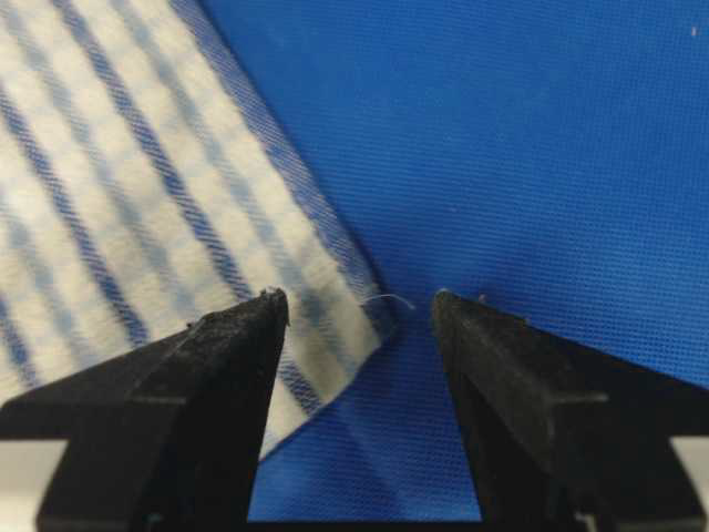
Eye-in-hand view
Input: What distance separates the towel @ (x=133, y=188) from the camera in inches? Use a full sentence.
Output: The z-distance from the camera to the towel @ (x=133, y=188) is 7.3 inches.
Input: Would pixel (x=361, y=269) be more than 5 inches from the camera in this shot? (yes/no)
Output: Yes
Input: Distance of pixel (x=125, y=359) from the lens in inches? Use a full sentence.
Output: Pixel (x=125, y=359) has a depth from the camera of 4.0 inches.
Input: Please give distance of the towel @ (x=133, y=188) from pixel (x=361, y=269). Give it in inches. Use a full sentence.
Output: Measured point to point, the towel @ (x=133, y=188) and pixel (x=361, y=269) are 2.4 inches apart.
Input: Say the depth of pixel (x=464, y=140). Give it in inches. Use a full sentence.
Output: Pixel (x=464, y=140) is at a depth of 7.6 inches.
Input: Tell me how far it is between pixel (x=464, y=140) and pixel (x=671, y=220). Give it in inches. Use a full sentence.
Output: The real-world distance between pixel (x=464, y=140) and pixel (x=671, y=220) is approximately 2.3 inches.
